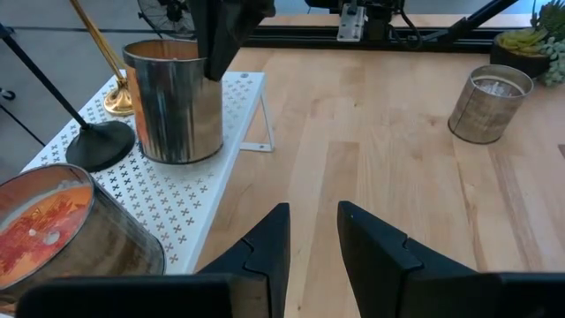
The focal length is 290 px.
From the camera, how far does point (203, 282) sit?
0.116 feet

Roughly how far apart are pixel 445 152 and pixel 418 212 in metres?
0.122

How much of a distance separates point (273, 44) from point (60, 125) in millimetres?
1942

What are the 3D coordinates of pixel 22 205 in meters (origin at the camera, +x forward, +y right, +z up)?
(0.173, -0.160, -0.026)

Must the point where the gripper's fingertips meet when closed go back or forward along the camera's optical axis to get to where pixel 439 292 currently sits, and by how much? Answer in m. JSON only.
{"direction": "back", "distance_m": 0.063}

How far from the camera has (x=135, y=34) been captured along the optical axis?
2636 millimetres

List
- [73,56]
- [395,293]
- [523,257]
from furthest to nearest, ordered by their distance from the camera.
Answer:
[73,56] > [523,257] > [395,293]

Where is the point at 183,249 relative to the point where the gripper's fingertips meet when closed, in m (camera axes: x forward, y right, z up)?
(0.110, -0.089, -0.048)

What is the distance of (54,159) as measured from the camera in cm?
29.9

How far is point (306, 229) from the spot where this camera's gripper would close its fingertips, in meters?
0.271

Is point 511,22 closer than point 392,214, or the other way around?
point 392,214

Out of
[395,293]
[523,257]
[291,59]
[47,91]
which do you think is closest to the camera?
[395,293]

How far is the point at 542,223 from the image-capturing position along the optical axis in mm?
346

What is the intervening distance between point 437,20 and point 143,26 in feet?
9.300

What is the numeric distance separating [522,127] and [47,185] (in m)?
0.595

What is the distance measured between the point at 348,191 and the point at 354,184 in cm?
1.6

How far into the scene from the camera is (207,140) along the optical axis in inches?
9.85

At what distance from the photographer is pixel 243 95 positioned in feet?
1.111

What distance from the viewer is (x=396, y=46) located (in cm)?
61.8

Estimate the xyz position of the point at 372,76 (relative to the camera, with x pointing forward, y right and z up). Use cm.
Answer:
(57.1, 17.6, 17.1)

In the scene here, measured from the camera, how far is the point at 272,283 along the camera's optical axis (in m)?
0.062

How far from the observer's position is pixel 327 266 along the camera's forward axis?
33.8cm

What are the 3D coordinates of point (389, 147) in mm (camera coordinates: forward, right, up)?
(447, 164, 22)

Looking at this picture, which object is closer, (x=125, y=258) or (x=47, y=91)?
(x=125, y=258)

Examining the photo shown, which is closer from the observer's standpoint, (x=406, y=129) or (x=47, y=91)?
(x=406, y=129)

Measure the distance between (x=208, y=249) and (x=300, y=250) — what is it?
0.118 m

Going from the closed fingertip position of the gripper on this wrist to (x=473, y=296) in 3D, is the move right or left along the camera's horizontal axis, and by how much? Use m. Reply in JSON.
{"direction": "right", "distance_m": 0.016}
